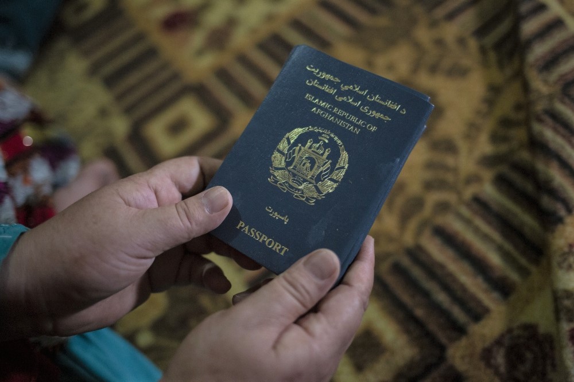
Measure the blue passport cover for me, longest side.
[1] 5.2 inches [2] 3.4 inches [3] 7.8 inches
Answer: 1
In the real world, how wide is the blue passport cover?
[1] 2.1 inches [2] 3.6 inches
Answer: 2
